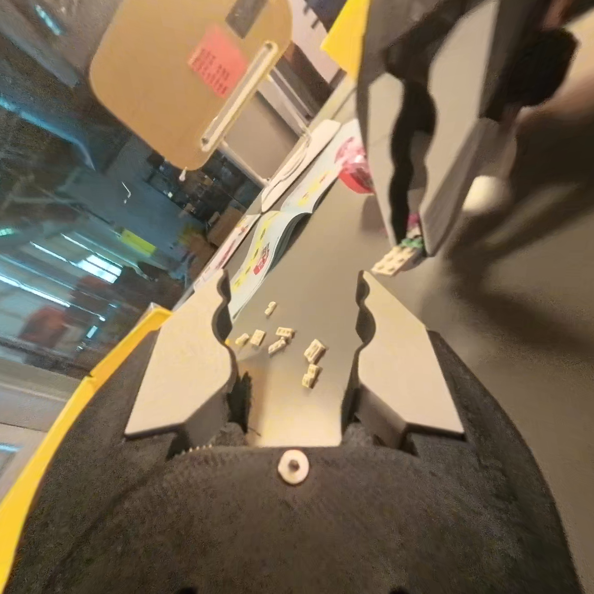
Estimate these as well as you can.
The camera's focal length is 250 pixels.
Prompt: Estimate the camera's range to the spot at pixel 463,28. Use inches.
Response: Its depth is about 4.1 inches.

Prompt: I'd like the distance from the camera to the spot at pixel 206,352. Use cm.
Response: It's roughly 8.1 centimeters from the lens.

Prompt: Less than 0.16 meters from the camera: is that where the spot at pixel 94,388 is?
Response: nope

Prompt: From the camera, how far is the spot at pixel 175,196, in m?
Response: It's about 4.513 meters away.

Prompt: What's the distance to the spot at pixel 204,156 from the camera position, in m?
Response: It's 0.493 meters away.

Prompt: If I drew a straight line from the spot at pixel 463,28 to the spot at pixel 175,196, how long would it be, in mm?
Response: roughly 5241 millimeters

